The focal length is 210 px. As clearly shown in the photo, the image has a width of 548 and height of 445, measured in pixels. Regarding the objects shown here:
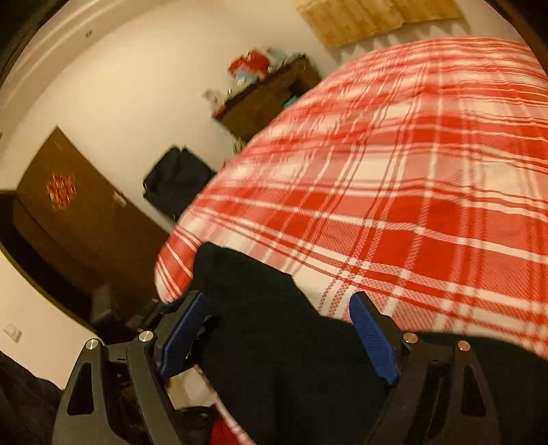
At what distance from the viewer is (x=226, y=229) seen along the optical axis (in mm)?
355

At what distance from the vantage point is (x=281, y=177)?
0.361 metres

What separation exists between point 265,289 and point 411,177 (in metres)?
0.197

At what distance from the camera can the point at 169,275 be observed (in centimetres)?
39.7

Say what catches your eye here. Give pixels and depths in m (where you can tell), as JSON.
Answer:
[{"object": "black pants", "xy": [274, 359], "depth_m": 0.157}, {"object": "brown door", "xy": [79, 219]}]

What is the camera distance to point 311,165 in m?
0.327

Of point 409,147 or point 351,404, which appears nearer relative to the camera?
point 351,404

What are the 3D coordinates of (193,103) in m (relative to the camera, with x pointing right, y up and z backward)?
(-0.801, 1.307, -1.642)

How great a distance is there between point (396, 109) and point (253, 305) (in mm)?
386

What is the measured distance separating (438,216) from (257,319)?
7.64 inches

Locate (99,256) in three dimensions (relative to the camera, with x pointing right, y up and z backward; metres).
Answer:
(-1.418, -0.148, -1.257)

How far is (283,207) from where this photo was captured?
0.977 feet

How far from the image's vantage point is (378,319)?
0.081 metres

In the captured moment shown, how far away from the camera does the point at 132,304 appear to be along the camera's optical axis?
1463 millimetres

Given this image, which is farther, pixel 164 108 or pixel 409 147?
pixel 164 108

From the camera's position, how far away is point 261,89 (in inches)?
60.42

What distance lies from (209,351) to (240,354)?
40mm
